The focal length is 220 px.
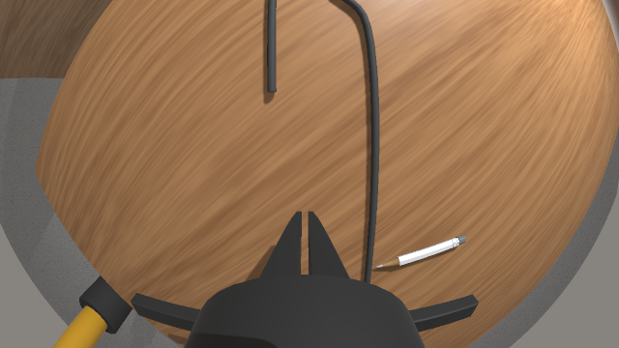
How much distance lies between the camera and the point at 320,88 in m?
0.150

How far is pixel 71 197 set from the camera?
0.162 meters

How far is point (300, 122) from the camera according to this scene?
0.156 meters

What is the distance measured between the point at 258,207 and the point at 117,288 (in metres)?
0.263

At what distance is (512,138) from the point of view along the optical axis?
16.5 centimetres

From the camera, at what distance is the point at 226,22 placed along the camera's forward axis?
0.133 metres

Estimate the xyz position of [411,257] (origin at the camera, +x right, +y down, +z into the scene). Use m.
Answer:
(0.095, 0.078, 0.182)

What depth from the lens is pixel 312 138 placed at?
159mm

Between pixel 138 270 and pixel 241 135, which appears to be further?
pixel 138 270

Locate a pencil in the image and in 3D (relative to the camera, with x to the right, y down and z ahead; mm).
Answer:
[425,251], at (110, 74, 183)

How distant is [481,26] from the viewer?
13.5 cm

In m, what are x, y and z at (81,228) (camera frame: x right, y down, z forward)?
(-0.293, 0.070, 0.173)

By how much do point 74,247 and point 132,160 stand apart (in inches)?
72.21

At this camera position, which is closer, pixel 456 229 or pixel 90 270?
pixel 456 229

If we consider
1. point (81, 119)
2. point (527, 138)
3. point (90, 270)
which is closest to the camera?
point (81, 119)

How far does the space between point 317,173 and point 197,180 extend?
0.315 feet

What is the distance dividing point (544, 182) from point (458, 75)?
21.6cm

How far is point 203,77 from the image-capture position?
0.471 feet
